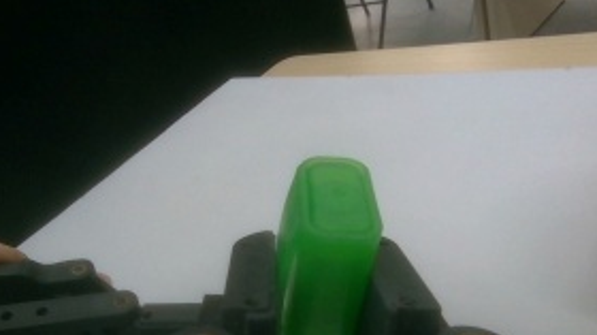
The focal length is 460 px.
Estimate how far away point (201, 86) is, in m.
1.061
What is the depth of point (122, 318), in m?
0.138
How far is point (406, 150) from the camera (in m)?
0.331
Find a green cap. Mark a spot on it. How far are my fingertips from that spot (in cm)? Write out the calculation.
Where the fingertips would meet: pixel (304, 272), depth ≈ 11.2 cm
Green cap: pixel (329, 235), depth ≈ 7.9 cm
Ahead = object depth - fingertip depth = 7.9 - 11.2 = -3.3 cm
Right of the fingertips ≈ 0.2 cm
Down from the fingertips ≈ -0.9 cm
Distance = √(ahead² + right² + down²) = √((-3.3)² + 0.2² + (-0.9)²) = 3.4 cm
